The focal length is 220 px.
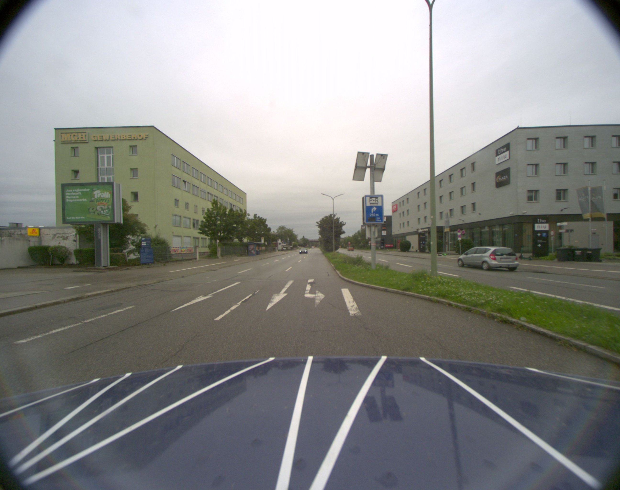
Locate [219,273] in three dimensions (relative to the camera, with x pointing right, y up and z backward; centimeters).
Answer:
(-656, -188, -1551)

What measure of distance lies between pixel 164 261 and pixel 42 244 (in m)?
9.27

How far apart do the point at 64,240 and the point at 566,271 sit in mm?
35658

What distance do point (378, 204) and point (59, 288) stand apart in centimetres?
1528

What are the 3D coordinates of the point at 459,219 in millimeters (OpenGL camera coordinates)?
(25394, 4832, -37376)

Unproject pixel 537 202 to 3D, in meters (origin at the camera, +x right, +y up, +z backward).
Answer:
(27.09, 5.34, -26.07)

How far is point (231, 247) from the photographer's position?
34096mm

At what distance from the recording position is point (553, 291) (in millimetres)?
7659

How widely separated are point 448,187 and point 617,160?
18.1 meters

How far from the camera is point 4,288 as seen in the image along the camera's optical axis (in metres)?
9.20

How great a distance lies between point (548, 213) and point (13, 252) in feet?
170

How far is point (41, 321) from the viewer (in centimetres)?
569

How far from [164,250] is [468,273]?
2282 cm

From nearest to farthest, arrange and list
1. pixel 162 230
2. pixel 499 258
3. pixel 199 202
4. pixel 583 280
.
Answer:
pixel 583 280 < pixel 499 258 < pixel 162 230 < pixel 199 202

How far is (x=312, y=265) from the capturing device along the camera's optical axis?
19.1 metres

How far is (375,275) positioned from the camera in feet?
32.4

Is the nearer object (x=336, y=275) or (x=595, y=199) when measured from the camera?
(x=336, y=275)

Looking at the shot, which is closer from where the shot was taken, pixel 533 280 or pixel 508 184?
pixel 533 280

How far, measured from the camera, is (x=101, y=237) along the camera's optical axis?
14872mm

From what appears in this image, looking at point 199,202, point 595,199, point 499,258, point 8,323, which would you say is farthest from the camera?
point 199,202

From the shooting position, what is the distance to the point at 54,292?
9030mm

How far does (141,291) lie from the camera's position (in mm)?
9777

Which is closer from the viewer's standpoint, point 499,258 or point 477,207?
point 499,258
